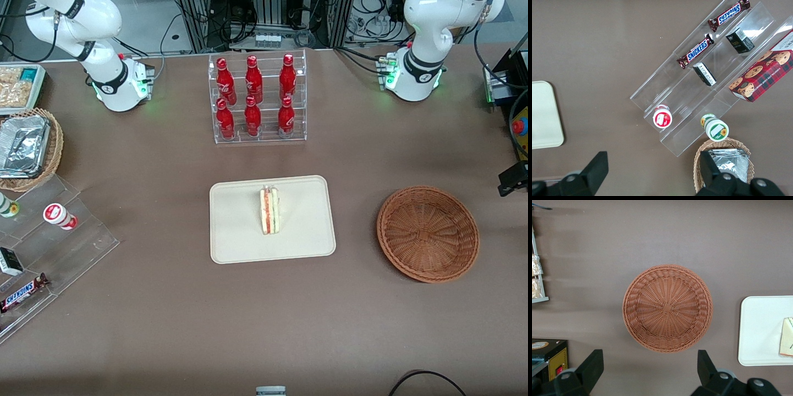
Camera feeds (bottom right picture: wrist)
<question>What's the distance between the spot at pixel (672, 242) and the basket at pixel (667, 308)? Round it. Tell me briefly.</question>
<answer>Around 23 cm, point to point.</answer>
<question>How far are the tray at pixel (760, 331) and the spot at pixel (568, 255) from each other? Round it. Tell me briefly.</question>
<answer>roughly 74 cm</answer>
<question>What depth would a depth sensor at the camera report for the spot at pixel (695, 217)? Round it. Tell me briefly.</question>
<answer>Roughly 54 cm from the viewpoint.</answer>
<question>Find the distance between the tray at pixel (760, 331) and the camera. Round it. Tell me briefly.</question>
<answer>About 59 cm.</answer>
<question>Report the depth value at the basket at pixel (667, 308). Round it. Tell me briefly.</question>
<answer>Looks like 56 cm.</answer>
